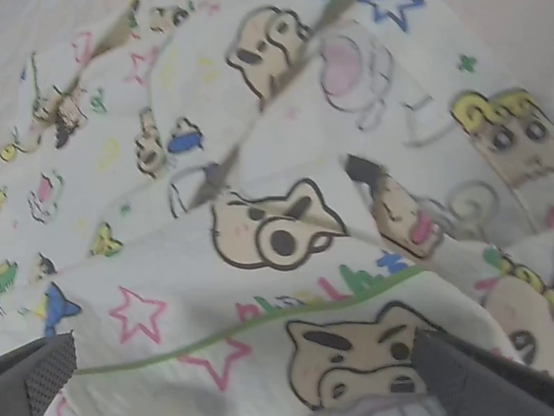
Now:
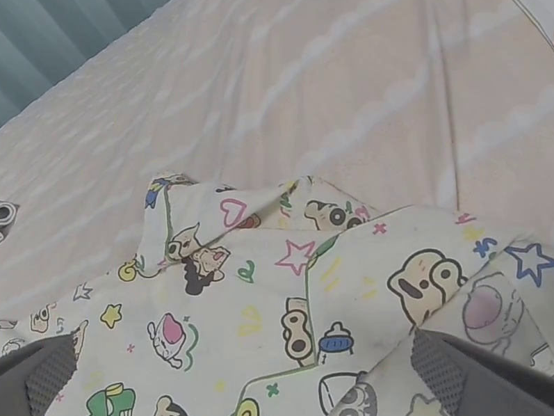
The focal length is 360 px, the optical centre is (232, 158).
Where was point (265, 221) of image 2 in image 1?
[114, 47]
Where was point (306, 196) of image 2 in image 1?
[149, 8]
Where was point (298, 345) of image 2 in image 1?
[149, 157]
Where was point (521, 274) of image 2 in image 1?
[379, 18]
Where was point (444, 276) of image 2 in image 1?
[282, 31]
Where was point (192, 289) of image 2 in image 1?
[60, 143]
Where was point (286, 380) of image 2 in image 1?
[138, 196]
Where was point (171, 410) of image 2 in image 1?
[42, 265]
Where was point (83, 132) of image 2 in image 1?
out of view
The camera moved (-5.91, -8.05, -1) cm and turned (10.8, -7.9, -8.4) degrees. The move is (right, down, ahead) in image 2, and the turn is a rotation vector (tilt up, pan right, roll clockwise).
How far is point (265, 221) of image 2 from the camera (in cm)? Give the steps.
In image 1: (114, 47)
Lens distortion: too large to triangulate
Depth ≈ 24.9 cm
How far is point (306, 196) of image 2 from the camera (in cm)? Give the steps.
In image 1: (149, 8)
Lens distortion: too large to triangulate
Depth ≈ 23.5 cm
